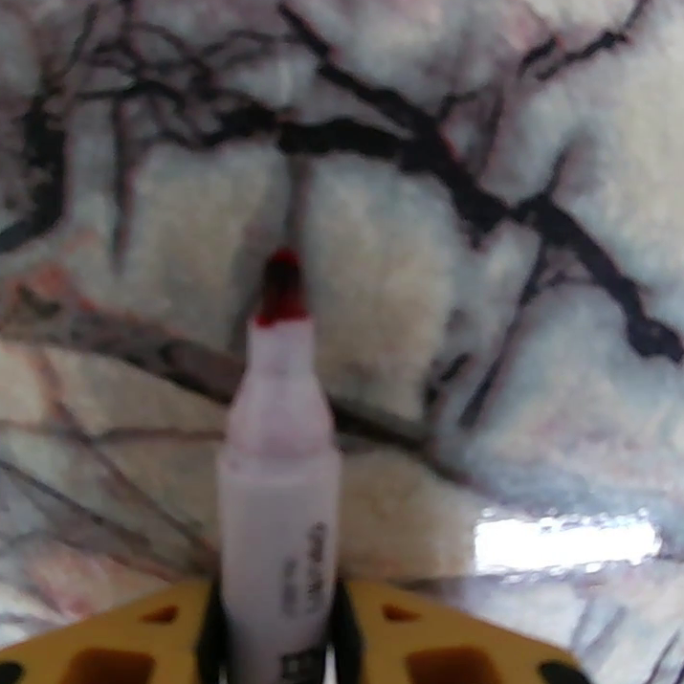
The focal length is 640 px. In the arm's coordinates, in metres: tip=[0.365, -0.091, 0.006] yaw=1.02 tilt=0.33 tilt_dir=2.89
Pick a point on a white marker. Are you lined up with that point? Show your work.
White marker: pixel (280, 461)
Spot straight below the gripper: (250, 581)
Gap right in the image ≈ 0.005 m
Gap up in the image ≈ 0.028 m
Image right, in the arm's axes = (cos(yaw), sin(yaw)) = (cos(1.02), sin(1.02)) = (0.523, 0.852)
Image up, in the arm's axes = (-sin(yaw), cos(yaw)) = (-0.852, 0.523)
Move = gap right × image right + gap up × image up = 0.005 × (0.523, 0.852) + 0.028 × (-0.852, 0.523) = (-0.021, 0.019) m
Goal = tip + move = (0.365, -0.091) + (-0.021, 0.019) = (0.344, -0.072) m
Length of the move = √((-0.021)² + 0.019²) = 0.028 m
Lined up (within 0.02 m)? 0.028 ≥ 0.02, so no
